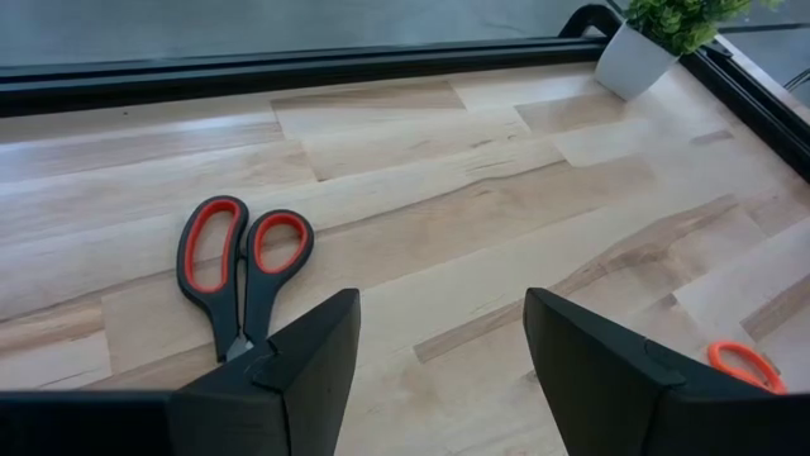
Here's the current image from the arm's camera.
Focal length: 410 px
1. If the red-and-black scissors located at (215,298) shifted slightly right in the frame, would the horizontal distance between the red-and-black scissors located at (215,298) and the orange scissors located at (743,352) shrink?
Yes
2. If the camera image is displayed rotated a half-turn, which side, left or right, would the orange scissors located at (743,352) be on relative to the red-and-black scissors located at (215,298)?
Left
